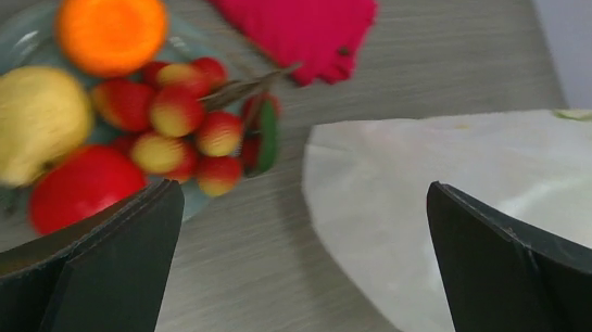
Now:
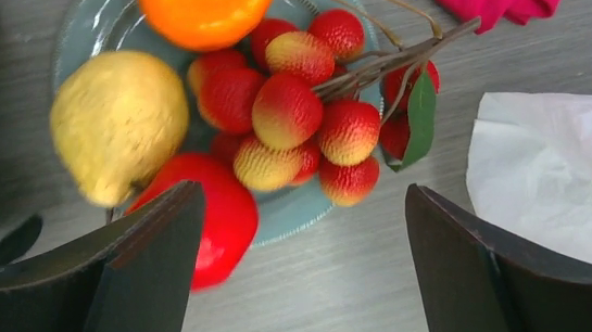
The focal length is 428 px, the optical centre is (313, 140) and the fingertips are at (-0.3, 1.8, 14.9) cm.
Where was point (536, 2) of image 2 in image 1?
[338, 70]
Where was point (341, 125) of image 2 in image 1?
[214, 126]
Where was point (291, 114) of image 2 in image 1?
[182, 108]
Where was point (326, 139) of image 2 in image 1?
[202, 139]
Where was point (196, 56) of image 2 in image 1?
[98, 82]
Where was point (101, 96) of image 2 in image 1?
[26, 90]
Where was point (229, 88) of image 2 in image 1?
[131, 95]
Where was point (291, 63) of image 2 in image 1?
[178, 80]
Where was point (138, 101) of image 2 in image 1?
[57, 97]
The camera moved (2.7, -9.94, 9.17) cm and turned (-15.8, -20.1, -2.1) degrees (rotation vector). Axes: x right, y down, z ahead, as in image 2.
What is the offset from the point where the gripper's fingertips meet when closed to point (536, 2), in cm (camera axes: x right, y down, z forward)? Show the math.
Match in image 1: (338, 70)
Lens distortion: small
Without the rotation = (338, 70) rotated by (15.8, 20.1, 2.1) degrees = (516, -71)
Parallax in y = -71 − 2 = -73 px
Pixels from centre = -71 − 140 = -211 px
Depth = (focal length × move down − pixels from centre × move ahead) / parallax = (428 × (-9.94) − (-211) × 9.17) / (-73) = (-4254.32 − (-1934.87)) / (-73) = -2319.45 / (-73) = 31.8 cm
Right of the camera = (x − centre x) × depth / focal length = (536 − 313) × 31.8 / 428 = 16.6 cm
Down from the camera = (y − centre y) × depth / focal length = (2 − 140) × 31.8 / 428 = -10.3 cm
Offset = (right, down, depth) − fingertips = (16.6, -10.3, 31.8) − (-0.3, 1.8, 14.9) = (16.9, -12.1, 16.9) cm
Is that point where the fingertips would close? no
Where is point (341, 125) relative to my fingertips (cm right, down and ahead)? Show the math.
Match in image 1: (214, 126)
Lens distortion: small
Without the rotation = (214, 126) rotated by (15.8, 20.1, 2.1) degrees = (369, 3)
Parallax in y = 3 − 125 = -122 px
Pixels from centre = 3 − 140 = -137 px
Depth = (focal length × move down − pixels from centre × move ahead) / parallax = (428 × (-9.94) − (-137) × 9.17) / (-122) = (-4254.32 − (-1256.29)) / (-122) = -2998.03 / (-122) = 24.6 cm
Right of the camera = (x − centre x) × depth / focal length = (341 − 313) × 24.6 / 428 = 1.6 cm
Down from the camera = (y − centre y) × depth / focal length = (125 − 140) × 24.6 / 428 = -0.9 cm
Offset = (right, down, depth) − fingertips = (1.6, -0.9, 24.6) − (-0.3, 1.8, 14.9) = (1.9, -2.7, 9.7) cm
Is that point where the fingertips would close? no
